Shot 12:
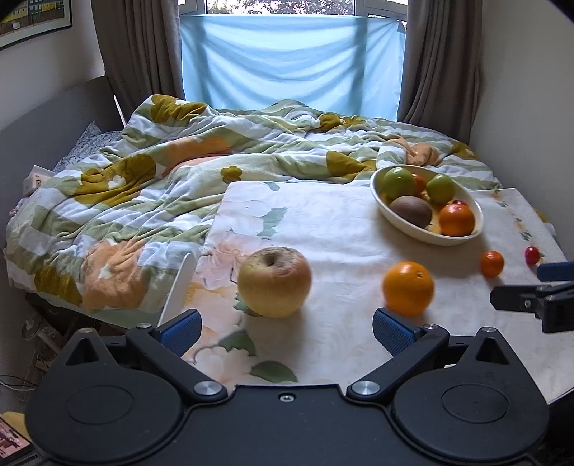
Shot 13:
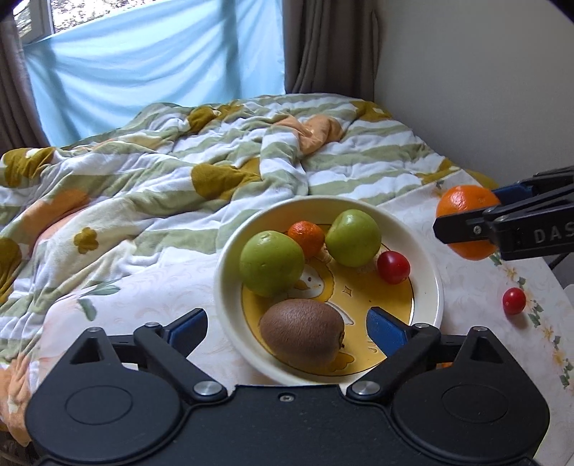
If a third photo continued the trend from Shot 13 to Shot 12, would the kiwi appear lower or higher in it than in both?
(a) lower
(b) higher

b

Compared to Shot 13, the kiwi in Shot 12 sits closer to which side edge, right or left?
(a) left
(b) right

b

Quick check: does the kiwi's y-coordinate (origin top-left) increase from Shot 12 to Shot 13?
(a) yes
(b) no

a

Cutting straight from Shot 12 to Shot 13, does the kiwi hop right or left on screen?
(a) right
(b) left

b

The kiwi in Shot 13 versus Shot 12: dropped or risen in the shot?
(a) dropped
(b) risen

a

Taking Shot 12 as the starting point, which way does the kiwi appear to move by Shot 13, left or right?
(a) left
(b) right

a

